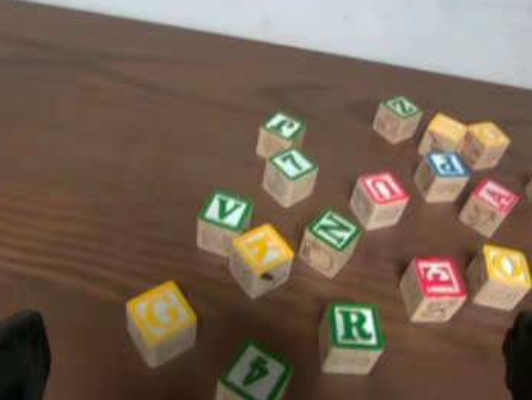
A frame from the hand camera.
Q1. How far forward of the tool tip is the yellow block @ (159, 309), along the tool axis in mm?
A1. 143 millimetres

Q2. For alignment with the yellow block @ (159, 309), would you move the gripper left or right?
A2. left

